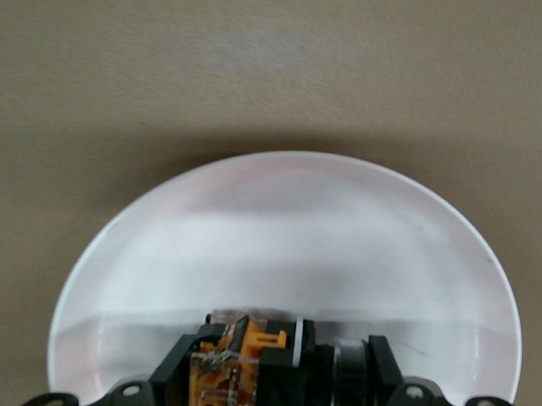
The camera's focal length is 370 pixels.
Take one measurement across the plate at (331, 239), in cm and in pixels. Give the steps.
True size ≈ 15.6 cm
Edge pixels: (69, 277), (507, 279)
Size in the image = √((507 - 69)² + (279 - 277)²) = 438 px
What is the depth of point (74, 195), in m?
0.139
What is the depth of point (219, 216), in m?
0.144
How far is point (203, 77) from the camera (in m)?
0.132
